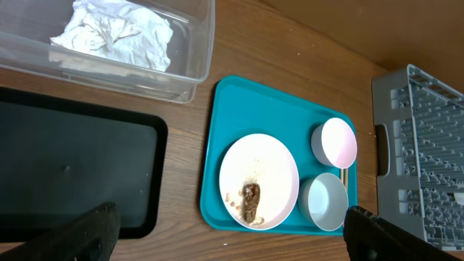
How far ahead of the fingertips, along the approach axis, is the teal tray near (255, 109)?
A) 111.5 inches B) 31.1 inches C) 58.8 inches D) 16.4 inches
D
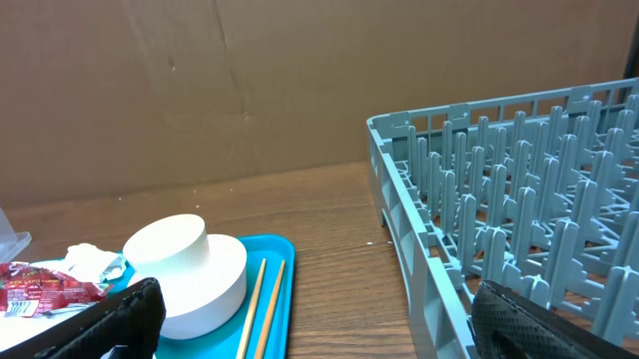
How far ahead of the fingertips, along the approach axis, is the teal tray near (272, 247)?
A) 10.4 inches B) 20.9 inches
A
